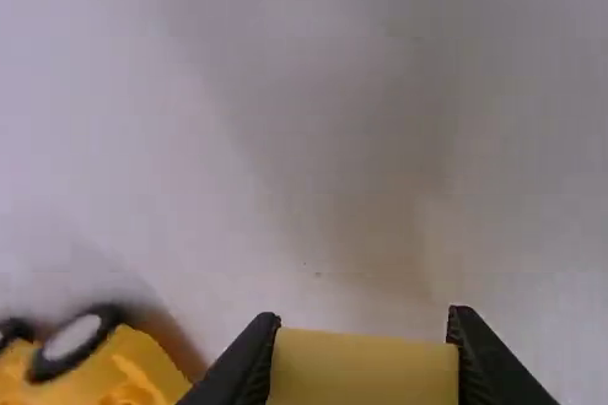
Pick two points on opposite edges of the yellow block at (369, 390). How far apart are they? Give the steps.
True size: about 3.1 cm
Endpoints: (271, 388), (457, 392)
Size in pixels = sqrt((457 - 271)^2 + (392 - 388)^2) = 186 px
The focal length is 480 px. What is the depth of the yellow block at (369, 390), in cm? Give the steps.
Distance from the camera = focal length * true size / size in pixels = 480 * 3.1 / 186 = 8.0 cm
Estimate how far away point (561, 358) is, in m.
0.13
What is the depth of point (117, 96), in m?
0.11
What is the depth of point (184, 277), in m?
0.14
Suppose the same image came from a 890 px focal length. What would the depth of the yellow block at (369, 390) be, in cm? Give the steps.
Distance from the camera = focal length * true size / size in pixels = 890 * 3.1 / 186 = 14.8 cm
